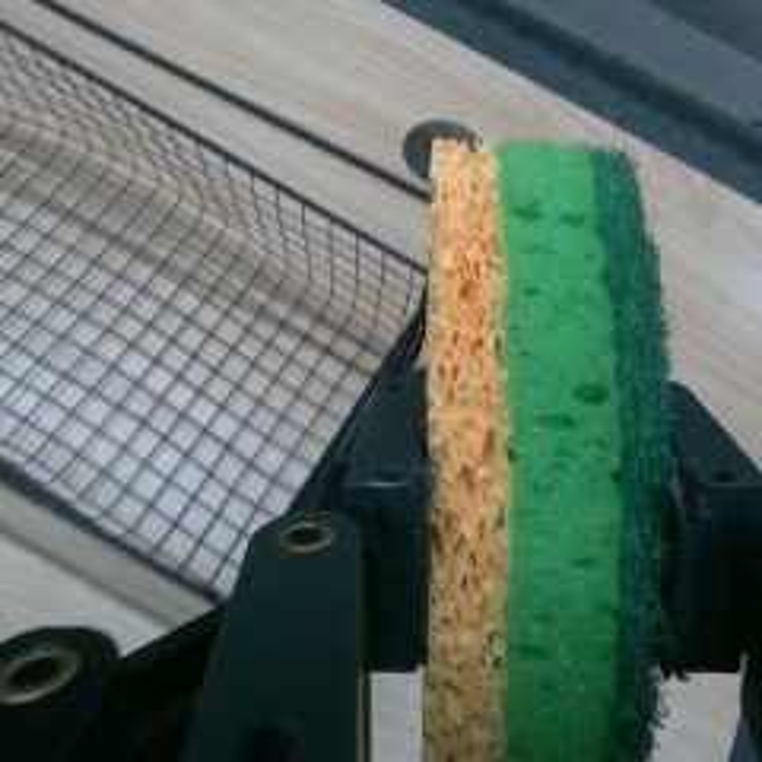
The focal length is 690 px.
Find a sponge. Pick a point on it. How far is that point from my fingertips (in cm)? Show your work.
Where the fingertips would meet: at (523, 420), depth ≈ 11.2 cm
Sponge: at (547, 325), depth ≈ 7.5 cm
Ahead = object depth - fingertip depth = 7.5 - 11.2 = -3.7 cm
Right of the fingertips ≈ 0.0 cm
Down from the fingertips ≈ -1.2 cm
Straight-line distance = √(ahead² + right² + down²) = √((-3.7)² + 0.0² + (-1.2)²) = 3.9 cm
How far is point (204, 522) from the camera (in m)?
0.29
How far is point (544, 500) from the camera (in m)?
0.07
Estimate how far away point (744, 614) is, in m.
0.07
